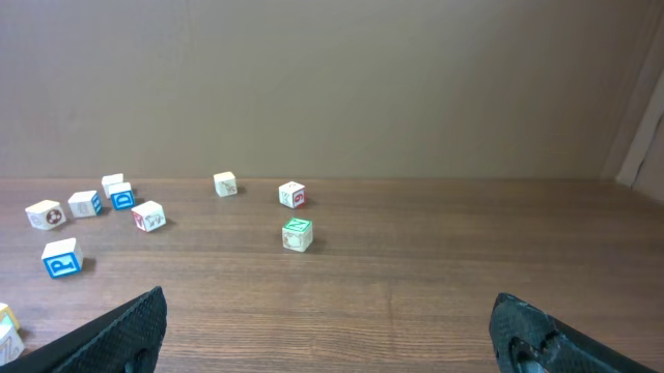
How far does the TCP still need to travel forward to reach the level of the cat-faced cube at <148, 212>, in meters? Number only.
0.330
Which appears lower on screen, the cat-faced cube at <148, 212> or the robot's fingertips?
the robot's fingertips
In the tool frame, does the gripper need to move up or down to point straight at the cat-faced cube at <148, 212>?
down
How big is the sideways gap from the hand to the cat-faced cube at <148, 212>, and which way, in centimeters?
left 25.0
